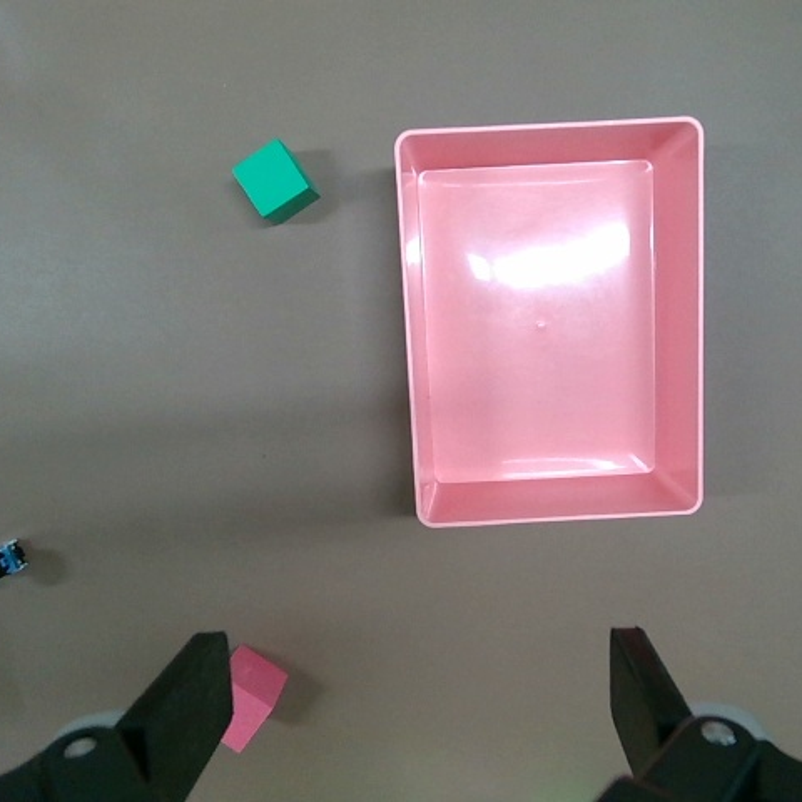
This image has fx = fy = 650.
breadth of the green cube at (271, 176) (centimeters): 5
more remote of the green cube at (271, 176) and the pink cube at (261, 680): pink cube
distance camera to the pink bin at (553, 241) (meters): 0.61
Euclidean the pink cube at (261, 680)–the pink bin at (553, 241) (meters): 0.52
